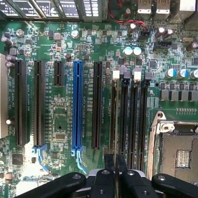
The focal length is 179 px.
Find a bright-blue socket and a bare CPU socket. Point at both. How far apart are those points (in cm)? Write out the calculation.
Bright-blue socket: pixel (77, 104), depth: about 18.2 cm
Bare CPU socket: pixel (183, 156), depth: about 19.1 cm
Difference across the image: about 12.6 cm
Depth difference = 19.1 - 18.2 = 0.9 cm
Distance = sqrt(difference across the image^2 + depth difference^2) = sqrt(12.6^2 + 0.9^2) = 12.6 cm
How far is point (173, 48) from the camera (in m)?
0.184
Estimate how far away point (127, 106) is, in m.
0.186
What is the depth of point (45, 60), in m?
0.186
